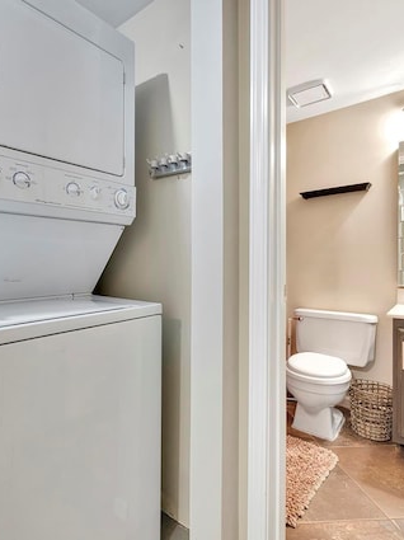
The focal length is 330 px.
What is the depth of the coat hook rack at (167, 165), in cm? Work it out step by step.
Edge pixels: (148, 169), (191, 161)
Real size ≈ 17.5 cm
Size in pixels = √((191 - 148)² + (169 - 161)²) = 44 px
Distance from the camera = focal length · real size / size in pixels = 330 · 17.5 / 44 = 131.2 cm
